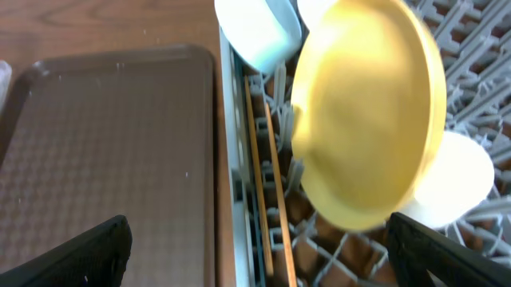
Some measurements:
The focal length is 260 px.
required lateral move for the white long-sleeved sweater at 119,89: not in this picture
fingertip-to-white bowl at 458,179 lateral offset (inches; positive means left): -5.6
